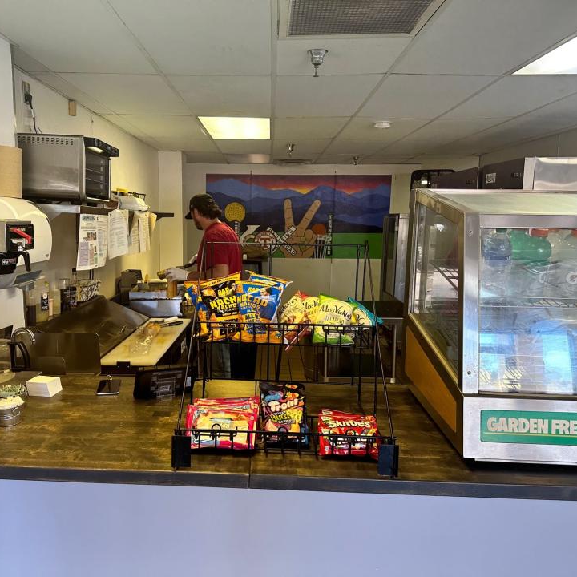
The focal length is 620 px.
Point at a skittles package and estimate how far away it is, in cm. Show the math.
Position in the image: (349, 434)
Opposite edges: (317, 426), (377, 441)
Span in the image = √((377 - 317)² + (441 - 426)²) = 62 px
Physical span ≈ 16.0 cm
Depth = focal length · physical span / span in the image = 620 · 16.0 / 62 = 160.0 cm
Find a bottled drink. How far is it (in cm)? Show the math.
Position in the image: (495, 264)
Opposite edges: (492, 296), (500, 228)
Span in the image = √((500 - 492)² + (296 - 228)²) = 68 px
Physical span ≈ 18.2 cm
Depth = focal length · physical span / span in the image = 620 · 18.2 / 68 = 165.9 cm
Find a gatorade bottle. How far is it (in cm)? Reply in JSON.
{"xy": [572, 264], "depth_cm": 169.6}
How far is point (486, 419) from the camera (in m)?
1.541
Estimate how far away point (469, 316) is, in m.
1.549
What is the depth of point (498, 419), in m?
1.539
